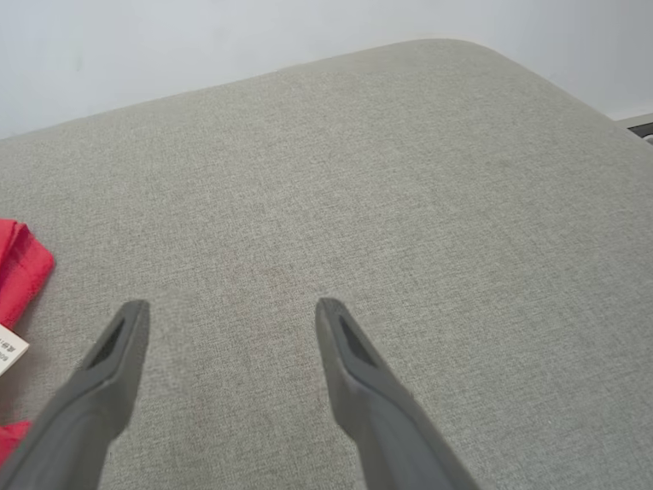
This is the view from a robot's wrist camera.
- What distance is the spot at pixel column 506, row 119 from the camera at, in centimeters? No need to be exact.
- That's 34 centimetres.
- Distance, the spot at pixel column 545, row 15 to the spot at pixel column 569, row 316, in centimeters? No need to be exact.
- Estimated: 60 centimetres.
- What's the depth to the spot at pixel column 63, row 103, in centimeters? No need to be exact.
- Its depth is about 48 centimetres.
